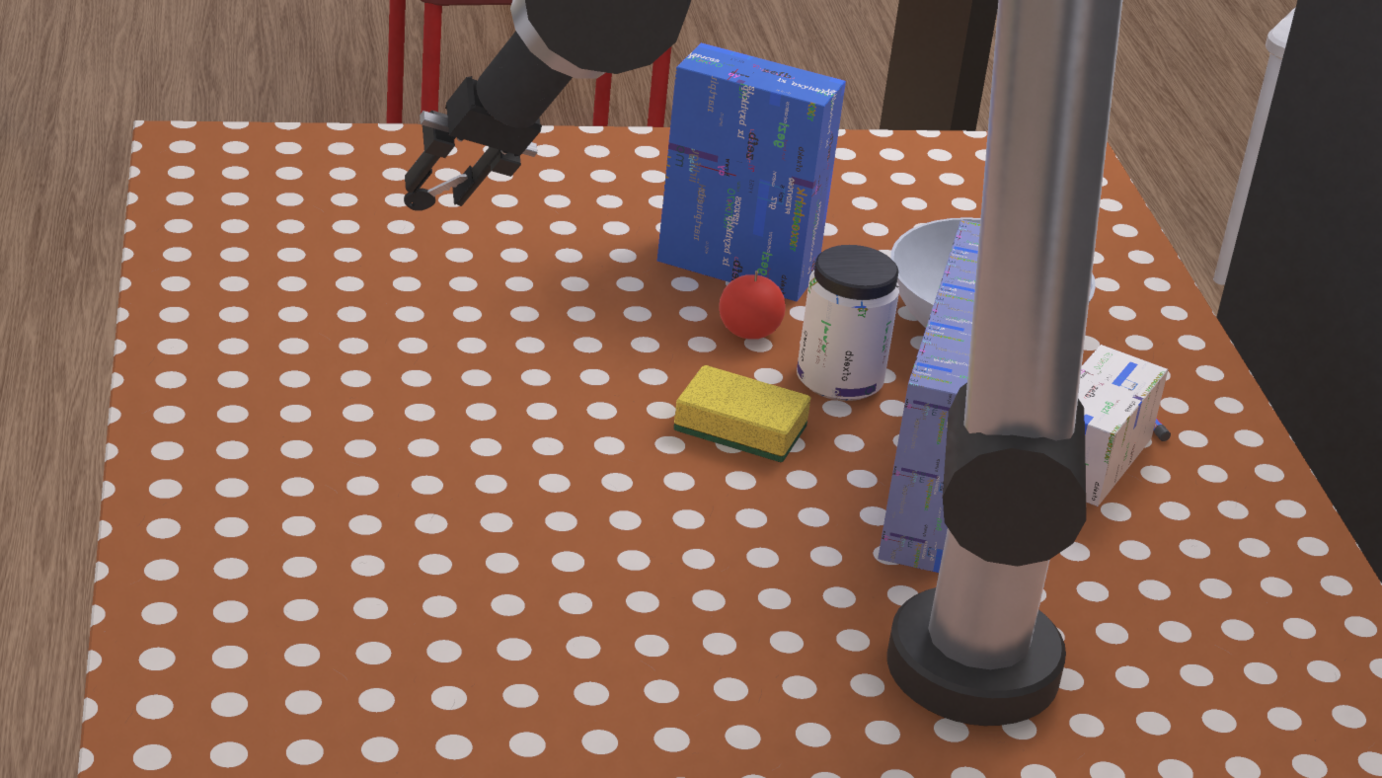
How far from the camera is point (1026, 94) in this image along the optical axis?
152.6cm

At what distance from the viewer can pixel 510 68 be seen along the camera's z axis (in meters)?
1.545

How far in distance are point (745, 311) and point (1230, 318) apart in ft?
2.742

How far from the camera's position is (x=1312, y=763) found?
5.835ft

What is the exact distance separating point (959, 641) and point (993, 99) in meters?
0.436

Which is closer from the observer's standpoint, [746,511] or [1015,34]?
[1015,34]

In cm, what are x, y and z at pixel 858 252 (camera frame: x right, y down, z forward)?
(14.9, -12.2, 210.8)

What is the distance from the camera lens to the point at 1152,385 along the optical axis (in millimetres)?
2056

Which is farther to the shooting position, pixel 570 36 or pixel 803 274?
pixel 803 274

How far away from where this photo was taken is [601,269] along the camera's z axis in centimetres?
228.0

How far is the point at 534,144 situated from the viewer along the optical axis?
5.369ft

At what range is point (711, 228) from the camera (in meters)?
2.259

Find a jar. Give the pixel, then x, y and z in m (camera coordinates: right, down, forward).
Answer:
(848, 322), at (0.138, -0.058, 2.076)

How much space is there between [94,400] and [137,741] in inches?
74.30

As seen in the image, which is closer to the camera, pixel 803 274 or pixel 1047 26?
pixel 1047 26

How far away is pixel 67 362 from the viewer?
356.2cm

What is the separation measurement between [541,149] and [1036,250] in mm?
981

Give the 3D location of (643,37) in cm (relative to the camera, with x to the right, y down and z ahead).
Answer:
(-2.9, -21.6, 145.6)
